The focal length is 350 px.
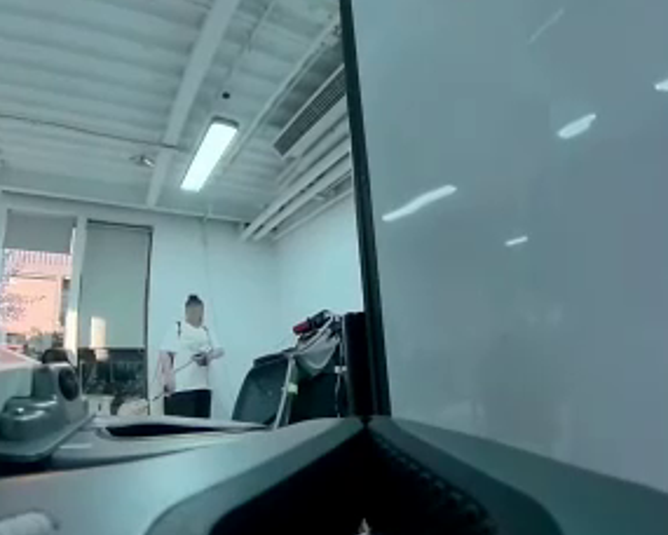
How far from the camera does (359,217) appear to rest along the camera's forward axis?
305mm

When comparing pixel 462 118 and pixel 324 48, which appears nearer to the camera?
pixel 462 118

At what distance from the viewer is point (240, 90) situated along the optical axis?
7.633ft

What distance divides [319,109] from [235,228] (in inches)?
94.20

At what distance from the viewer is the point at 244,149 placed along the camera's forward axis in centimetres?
309.1

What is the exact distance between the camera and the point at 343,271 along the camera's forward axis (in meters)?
3.467

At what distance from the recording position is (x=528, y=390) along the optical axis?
17.3 cm

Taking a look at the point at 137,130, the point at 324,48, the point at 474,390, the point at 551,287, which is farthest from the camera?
the point at 137,130

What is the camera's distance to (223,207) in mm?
3949

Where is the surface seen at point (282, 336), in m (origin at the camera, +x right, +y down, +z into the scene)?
(-0.640, 0.856, 4.347)

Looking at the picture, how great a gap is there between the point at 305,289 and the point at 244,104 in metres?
2.173

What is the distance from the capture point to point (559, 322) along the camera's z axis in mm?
162

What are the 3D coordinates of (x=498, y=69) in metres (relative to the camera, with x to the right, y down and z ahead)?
(0.104, -0.127, 0.193)

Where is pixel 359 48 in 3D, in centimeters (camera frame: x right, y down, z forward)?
(2.3, -22.3, 32.2)

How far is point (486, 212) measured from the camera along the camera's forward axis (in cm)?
20.2

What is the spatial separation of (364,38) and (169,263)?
4.139m

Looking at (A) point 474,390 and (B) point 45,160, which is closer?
(A) point 474,390

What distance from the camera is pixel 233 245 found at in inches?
168.56

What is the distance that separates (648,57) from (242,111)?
2.827 meters

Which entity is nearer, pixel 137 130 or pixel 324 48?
pixel 324 48

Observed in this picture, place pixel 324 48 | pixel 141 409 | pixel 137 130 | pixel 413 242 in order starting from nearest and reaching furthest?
pixel 413 242
pixel 324 48
pixel 137 130
pixel 141 409

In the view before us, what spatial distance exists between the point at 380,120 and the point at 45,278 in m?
4.356

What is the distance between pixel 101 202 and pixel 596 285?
439.9 cm
